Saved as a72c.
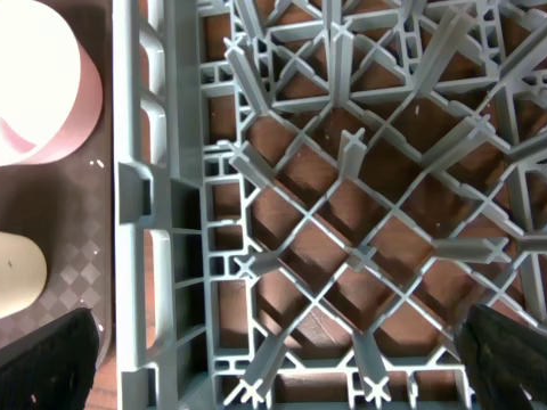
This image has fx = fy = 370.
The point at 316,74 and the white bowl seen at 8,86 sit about 24.7 centimetres from each other.
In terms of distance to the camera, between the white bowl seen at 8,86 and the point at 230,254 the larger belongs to the white bowl seen at 8,86.
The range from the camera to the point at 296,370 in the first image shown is 23.2 centimetres.
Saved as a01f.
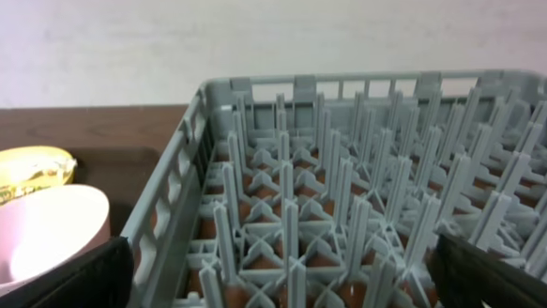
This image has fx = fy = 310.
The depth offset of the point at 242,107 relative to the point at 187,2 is -6.9 centimetres.
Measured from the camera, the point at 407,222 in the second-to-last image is 22.9 centimetres away.
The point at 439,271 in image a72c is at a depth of 23.9 centimetres.
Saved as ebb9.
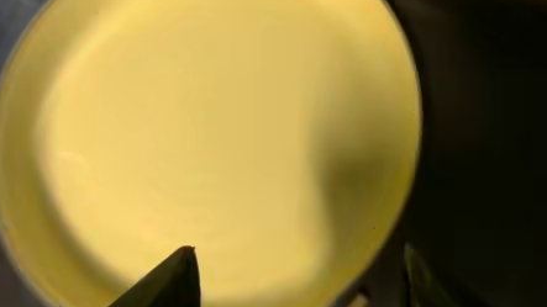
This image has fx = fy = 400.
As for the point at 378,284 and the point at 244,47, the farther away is the point at 244,47.
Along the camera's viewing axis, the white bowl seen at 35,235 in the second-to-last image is 31.2 centimetres out.
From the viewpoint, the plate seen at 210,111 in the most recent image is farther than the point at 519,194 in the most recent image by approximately 2.7 centimetres.
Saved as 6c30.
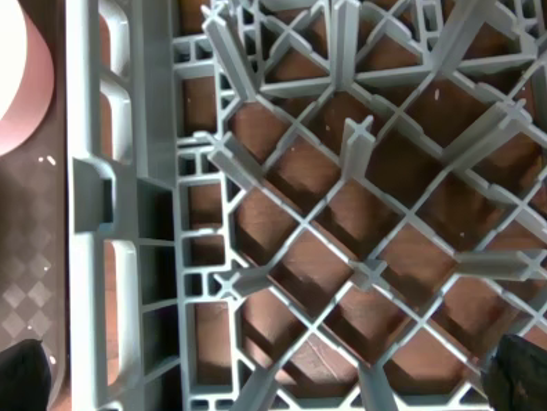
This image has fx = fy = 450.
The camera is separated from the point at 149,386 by 20.8 centimetres.
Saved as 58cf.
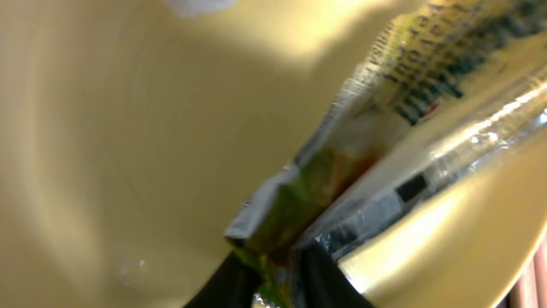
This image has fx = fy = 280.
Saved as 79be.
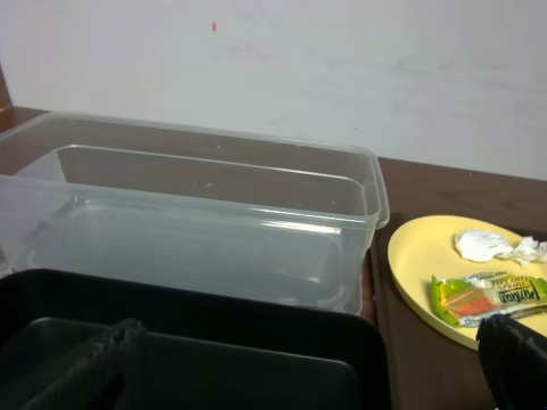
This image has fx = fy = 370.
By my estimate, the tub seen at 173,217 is 28.3 centimetres from the camera.
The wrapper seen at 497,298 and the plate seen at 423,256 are 7.9 centimetres apart.
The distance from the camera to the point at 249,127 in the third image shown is 18.0 centimetres.
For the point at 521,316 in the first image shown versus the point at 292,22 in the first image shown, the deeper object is the point at 292,22 in the first image shown.
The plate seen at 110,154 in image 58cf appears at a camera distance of 9.5 centimetres.
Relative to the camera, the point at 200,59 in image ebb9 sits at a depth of 19.0 centimetres.
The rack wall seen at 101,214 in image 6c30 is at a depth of 18.6 centimetres.
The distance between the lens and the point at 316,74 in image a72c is 26.0 centimetres.
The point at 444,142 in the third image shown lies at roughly 16.6 centimetres from the camera.
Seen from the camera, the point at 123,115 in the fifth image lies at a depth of 9.4 centimetres.
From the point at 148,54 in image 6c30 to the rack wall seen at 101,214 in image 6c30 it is 9.6 centimetres.
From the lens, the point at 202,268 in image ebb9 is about 17.1 centimetres away.
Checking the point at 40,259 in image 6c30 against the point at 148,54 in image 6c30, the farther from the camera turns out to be the point at 40,259 in image 6c30.
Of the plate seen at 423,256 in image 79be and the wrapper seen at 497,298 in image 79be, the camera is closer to the wrapper.
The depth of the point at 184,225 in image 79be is 28.8 centimetres.
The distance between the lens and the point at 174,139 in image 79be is 39.9 centimetres.
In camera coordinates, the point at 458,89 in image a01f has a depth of 47.6 centimetres.
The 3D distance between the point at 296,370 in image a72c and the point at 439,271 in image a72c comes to 11.1 centimetres.
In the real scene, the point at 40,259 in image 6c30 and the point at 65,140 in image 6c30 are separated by 7.6 centimetres, point to point.
